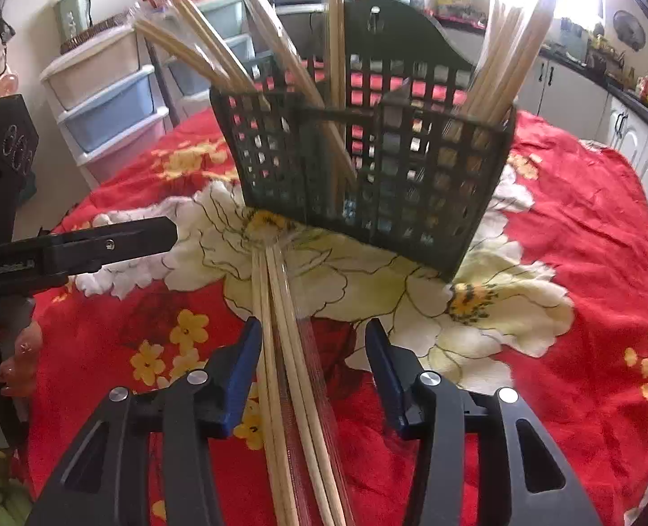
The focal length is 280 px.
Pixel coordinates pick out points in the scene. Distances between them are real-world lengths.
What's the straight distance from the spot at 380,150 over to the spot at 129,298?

7.7in

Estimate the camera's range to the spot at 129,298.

6.6in

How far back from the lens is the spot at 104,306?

6.4in

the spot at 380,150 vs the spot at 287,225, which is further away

the spot at 287,225

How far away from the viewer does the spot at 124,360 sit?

5.4in

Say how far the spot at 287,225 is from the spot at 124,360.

5.8in

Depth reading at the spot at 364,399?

4.8in

